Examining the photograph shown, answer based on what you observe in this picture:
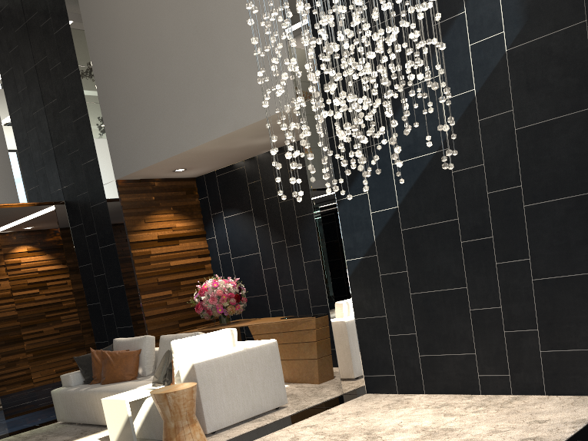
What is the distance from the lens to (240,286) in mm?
8641

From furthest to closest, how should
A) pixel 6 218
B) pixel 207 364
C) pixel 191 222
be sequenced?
pixel 6 218 > pixel 191 222 > pixel 207 364

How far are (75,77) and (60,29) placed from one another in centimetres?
64

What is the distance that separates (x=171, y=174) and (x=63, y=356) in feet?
16.8

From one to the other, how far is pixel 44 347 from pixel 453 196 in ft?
29.8

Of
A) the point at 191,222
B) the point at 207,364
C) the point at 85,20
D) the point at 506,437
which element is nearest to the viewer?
the point at 506,437

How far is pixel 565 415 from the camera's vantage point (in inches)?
173

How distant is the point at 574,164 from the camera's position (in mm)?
4892

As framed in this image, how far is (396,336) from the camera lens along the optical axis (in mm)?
5967

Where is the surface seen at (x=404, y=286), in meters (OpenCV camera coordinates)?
(0.98, 0.58, 5.89)

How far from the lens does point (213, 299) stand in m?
8.39

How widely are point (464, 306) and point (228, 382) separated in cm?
214

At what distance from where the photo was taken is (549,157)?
501 centimetres

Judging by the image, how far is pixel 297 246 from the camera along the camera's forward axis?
27.8 ft

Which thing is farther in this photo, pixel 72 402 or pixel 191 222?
pixel 191 222

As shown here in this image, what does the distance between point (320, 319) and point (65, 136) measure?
15.0ft

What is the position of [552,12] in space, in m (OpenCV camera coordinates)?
(1.77, -1.38, 5.00)

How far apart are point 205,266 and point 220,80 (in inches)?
122

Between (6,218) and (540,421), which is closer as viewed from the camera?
(540,421)

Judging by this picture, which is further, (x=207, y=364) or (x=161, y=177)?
(x=161, y=177)

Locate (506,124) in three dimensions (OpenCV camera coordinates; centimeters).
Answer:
(158, -68, 523)

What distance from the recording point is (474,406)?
505cm

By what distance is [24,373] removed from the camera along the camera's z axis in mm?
11591
